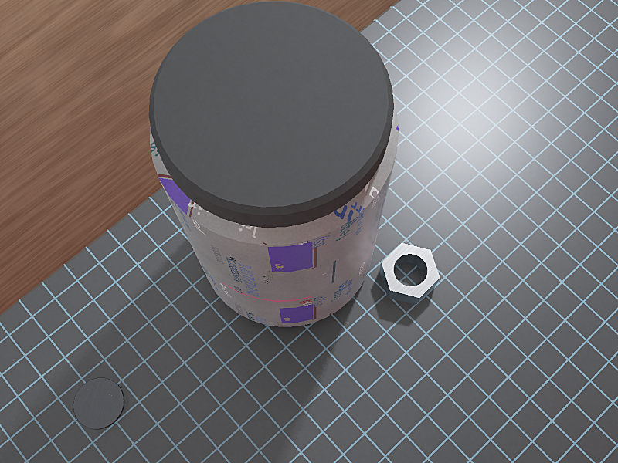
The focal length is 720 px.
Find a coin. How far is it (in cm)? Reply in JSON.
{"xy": [99, 403], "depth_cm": 34.9}
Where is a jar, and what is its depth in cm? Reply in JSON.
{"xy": [276, 155], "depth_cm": 23.2}
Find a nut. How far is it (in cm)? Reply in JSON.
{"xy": [413, 258], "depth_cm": 36.7}
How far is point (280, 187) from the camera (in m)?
0.228
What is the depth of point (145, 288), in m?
0.371
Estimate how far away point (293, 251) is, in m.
0.250
